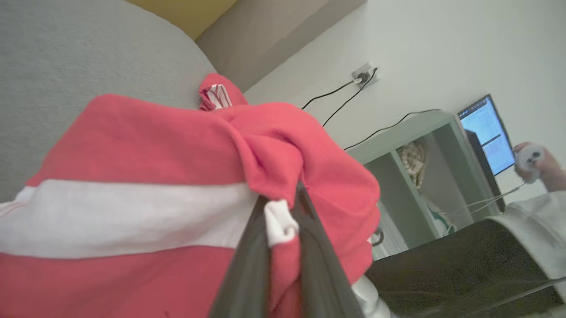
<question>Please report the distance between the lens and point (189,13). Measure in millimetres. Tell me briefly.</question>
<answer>The scene depth at point (189,13) is 618 millimetres.</answer>
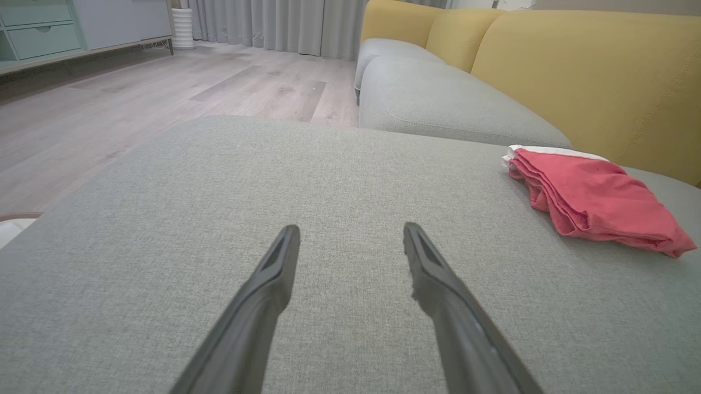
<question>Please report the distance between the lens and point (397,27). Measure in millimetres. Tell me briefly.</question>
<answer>The scene depth at point (397,27) is 2546 millimetres.</answer>
